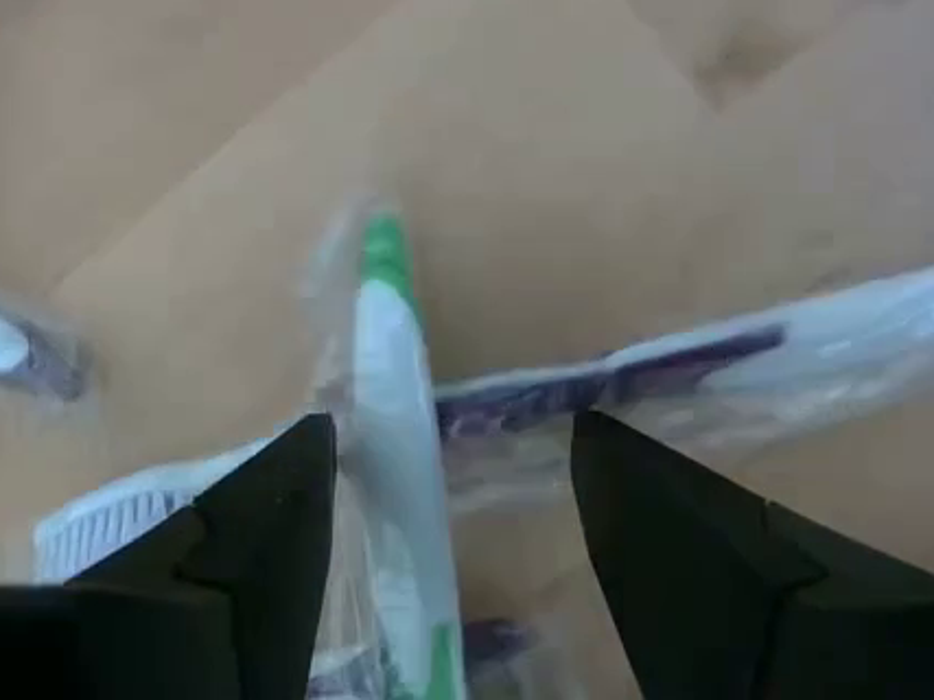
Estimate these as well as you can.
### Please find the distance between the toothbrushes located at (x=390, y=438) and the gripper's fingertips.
1.1 cm

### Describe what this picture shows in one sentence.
A dark two-fingered gripper is over several plastic-wrapped toothbrushes, one white and green and others with purple parts, lying on a brown cardboard-like surface.

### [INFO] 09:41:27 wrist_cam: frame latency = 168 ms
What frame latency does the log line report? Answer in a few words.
168 ms

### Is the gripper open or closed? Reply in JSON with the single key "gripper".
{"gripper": "open"}

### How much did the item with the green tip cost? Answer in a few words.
Can't tell from the photo.

